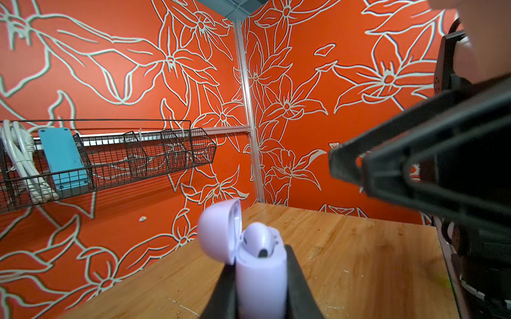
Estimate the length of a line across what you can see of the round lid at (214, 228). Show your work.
Actual span ≈ 1.9 cm
Edge pixels: (197, 227), (241, 232)
Apparent span = √((241 − 197)² + (232 − 227)²) = 44 px
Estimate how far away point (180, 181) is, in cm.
70.8
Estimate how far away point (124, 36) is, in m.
0.58
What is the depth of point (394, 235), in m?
0.53
